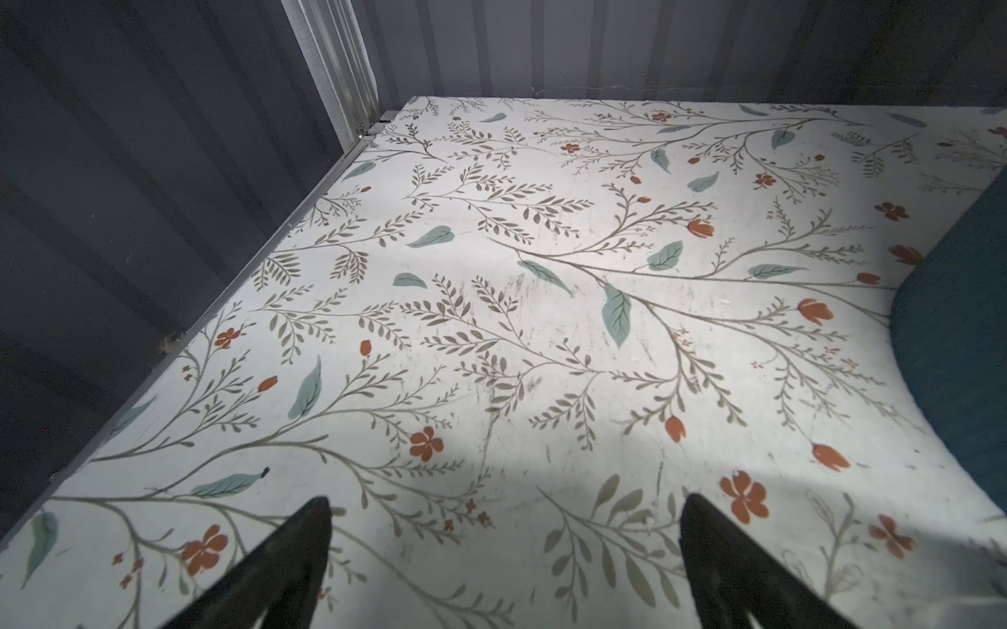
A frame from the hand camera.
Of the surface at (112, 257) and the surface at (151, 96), the surface at (112, 257) is lower.
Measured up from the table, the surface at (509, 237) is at 0.0 cm.
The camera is 15.1 cm above the table.
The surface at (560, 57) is 2.7 cm above the table.
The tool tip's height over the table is 4.7 cm.
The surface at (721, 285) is 0.0 cm above the table.
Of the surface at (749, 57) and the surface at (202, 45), the surface at (202, 45) is higher.
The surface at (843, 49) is 2.6 cm above the table.
